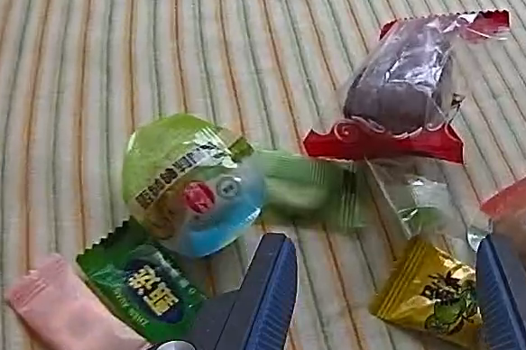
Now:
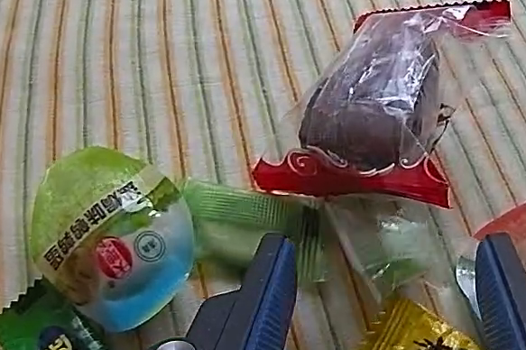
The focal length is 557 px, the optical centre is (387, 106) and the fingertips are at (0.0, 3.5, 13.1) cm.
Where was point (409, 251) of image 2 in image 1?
[432, 202]
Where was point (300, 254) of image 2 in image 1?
[342, 209]
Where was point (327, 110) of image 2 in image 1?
[367, 88]
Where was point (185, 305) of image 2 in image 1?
[246, 245]
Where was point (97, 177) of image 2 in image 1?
[181, 137]
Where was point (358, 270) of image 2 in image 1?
[392, 213]
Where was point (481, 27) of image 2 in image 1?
[486, 31]
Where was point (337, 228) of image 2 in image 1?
[377, 180]
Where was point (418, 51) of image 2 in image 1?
[437, 47]
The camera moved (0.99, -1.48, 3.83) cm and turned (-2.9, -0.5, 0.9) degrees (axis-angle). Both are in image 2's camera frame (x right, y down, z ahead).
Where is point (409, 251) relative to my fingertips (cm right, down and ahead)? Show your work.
Same point in image 1: (432, 202)
Lens distortion: small
Without the rotation = (432, 202) rotated by (2.9, 0.5, -0.9) degrees = (438, 173)
Disparity in y = 173 − 251 = -78 px
Pixels from centre = 173 − 106 = 67 px
Depth = (focal length × move down − pixels from centre × move ahead) / disparity = (557 × (-1.48) − 67 × 3.83) / (-78) = (-824.36 − 256.61) / (-78) = -1080.97 / (-78) = 13.9 cm
Right of the camera = (x − centre x) × depth / focal length = (409 − 387) × 13.9 / 557 = 0.5 cm
Down from the camera = (y − centre y) × depth / focal length = (251 − 106) × 13.9 / 557 = 3.6 cm
Offset = (right, down, depth) − fingertips = (0.5, 3.6, 13.9) − (0.0, 3.5, 13.1) = (0.5, 0.1, 0.8) cm
If I closed now, would that point be between the fingertips? maybe
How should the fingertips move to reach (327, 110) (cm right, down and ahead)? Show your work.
Same point in image 1: (367, 88)
Lens distortion: small
Without the rotation = (367, 88) rotated by (2.9, 0.5, -0.9) degrees = (371, 60)
Disparity in y = 60 − 110 = -50 px
Pixels from centre = 60 − 106 = -46 px
Depth = (focal length × move down − pixels from centre × move ahead) / disparity = (557 × (-1.48) − (-46) × 3.83) / (-50) = (-824.36 − (-176.18)) / (-50) = -648.18 / (-50) = 13.0 cm
Right of the camera = (x − centre x) × depth / focal length = (327 − 387) × 13.0 / 557 = -1.4 cm
Down from the camera = (y − centre y) × depth / focal length = (110 − 106) × 13.0 / 557 = 0.1 cm
Offset = (right, down, depth) − fingertips = (-1.4, 0.1, 13.0) − (0.0, 3.5, 13.1) = (-1.4, -3.4, -0.1) cm
If I closed now, would that point be between the fingertips? no
